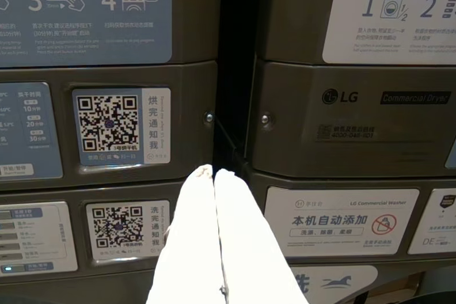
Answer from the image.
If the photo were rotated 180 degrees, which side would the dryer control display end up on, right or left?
Right
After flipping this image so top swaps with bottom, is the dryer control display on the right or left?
Left
